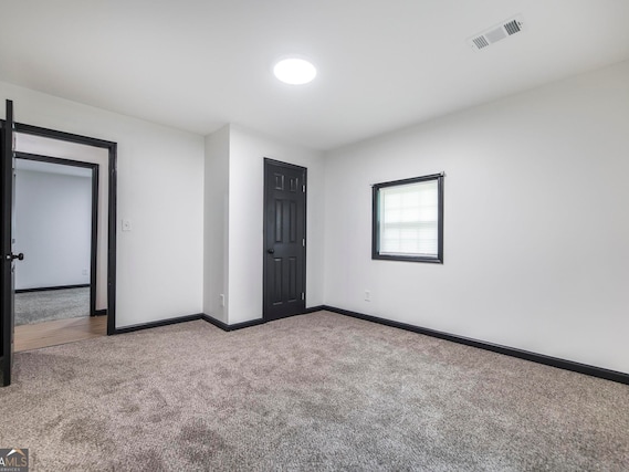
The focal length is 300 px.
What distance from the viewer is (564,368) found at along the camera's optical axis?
102 inches

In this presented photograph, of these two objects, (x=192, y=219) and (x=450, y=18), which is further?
(x=192, y=219)

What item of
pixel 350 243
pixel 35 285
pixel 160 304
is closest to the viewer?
pixel 160 304

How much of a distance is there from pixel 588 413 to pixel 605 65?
2629 mm

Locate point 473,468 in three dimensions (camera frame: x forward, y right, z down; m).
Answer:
(1.47, 0.77, 1.12)

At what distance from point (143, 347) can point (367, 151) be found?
3577 millimetres

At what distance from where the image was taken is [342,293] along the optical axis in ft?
15.0

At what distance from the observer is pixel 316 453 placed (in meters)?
1.55

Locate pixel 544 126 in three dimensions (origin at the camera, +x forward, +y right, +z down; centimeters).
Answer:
(276, 208, -99)

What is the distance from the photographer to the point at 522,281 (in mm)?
2859

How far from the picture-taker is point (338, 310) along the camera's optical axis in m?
4.58

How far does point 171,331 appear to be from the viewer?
3551 millimetres

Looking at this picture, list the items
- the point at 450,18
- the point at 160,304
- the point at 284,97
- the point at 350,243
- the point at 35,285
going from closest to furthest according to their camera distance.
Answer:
the point at 450,18 < the point at 284,97 < the point at 160,304 < the point at 350,243 < the point at 35,285

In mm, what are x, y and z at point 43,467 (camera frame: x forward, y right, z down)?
(1417, -1279, 1092)

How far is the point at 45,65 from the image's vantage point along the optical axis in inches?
97.4

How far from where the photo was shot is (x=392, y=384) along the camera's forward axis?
2.31 m

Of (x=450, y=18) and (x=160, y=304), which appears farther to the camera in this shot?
(x=160, y=304)

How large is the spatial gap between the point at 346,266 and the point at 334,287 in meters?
0.42

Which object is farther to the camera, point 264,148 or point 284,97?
point 264,148

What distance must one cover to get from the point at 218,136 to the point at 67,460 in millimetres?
3392

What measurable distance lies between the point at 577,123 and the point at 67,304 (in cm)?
703

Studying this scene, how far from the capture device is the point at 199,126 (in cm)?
379

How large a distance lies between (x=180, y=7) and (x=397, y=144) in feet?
9.11
